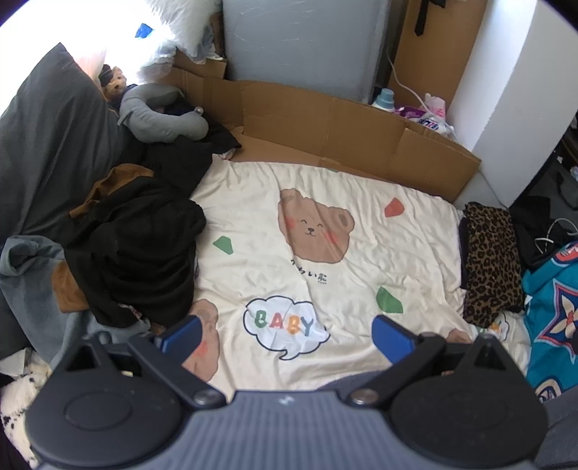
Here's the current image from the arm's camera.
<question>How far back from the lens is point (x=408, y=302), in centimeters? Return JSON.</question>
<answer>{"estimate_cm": 56.4}</answer>
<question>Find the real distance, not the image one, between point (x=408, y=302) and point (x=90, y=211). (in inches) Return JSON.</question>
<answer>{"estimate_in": 30.5}</answer>
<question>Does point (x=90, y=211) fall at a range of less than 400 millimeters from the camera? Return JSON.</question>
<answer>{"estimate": false}</answer>
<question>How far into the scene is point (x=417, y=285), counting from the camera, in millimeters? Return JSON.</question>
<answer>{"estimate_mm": 585}</answer>
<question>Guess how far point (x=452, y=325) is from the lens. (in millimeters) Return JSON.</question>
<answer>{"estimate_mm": 524}</answer>
